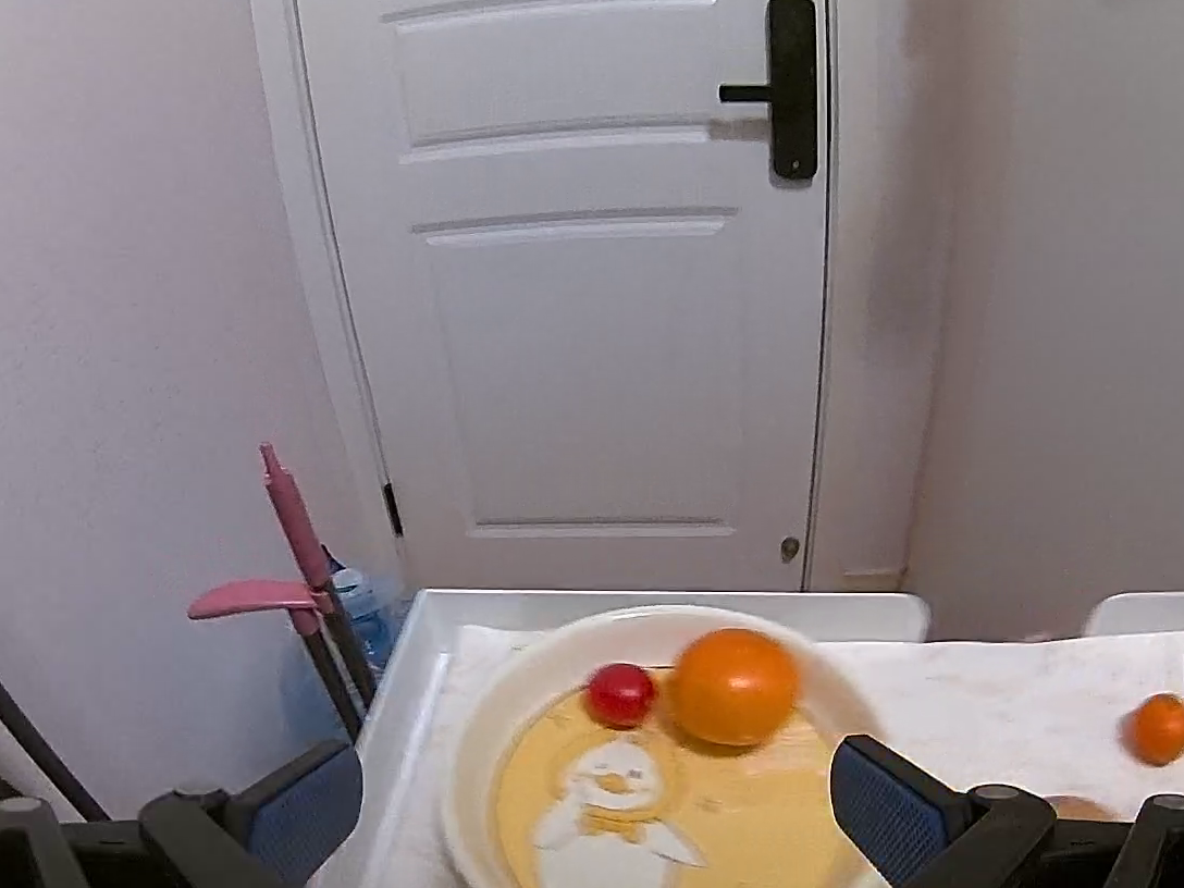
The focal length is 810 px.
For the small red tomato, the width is 32 millimetres.
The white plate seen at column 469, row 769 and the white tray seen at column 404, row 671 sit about 67 millimetres from each other.
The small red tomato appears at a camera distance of 376 millimetres.
